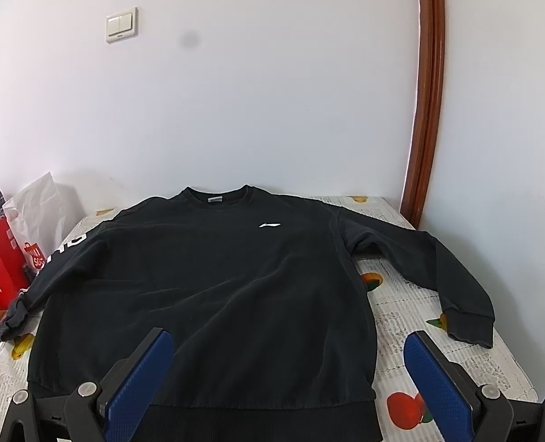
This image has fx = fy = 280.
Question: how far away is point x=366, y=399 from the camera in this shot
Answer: 24.8cm

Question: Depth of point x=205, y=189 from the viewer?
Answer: 73.2cm

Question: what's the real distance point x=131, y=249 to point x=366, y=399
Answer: 49.8cm

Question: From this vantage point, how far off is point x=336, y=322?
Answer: 34.6cm

